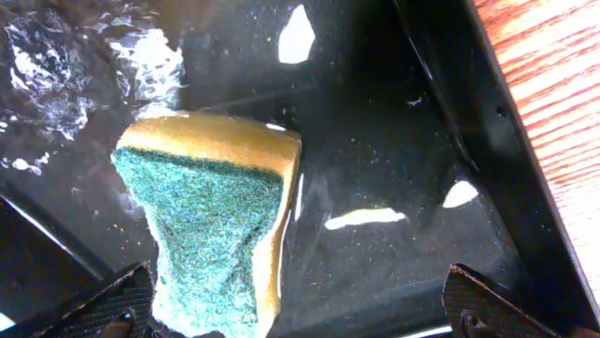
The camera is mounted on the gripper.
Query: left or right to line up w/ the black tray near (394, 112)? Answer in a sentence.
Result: In this image, the black tray near (394, 112) sits on the gripper's right.
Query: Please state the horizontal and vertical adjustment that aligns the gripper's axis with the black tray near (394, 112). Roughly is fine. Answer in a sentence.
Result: To center the black tray near (394, 112) on the tool axis, the gripper moves 3 cm right and 5 cm up.
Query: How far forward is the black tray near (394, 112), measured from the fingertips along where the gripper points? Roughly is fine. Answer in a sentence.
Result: To be level with the black tray near (394, 112), the gripper must still advance 3 cm.
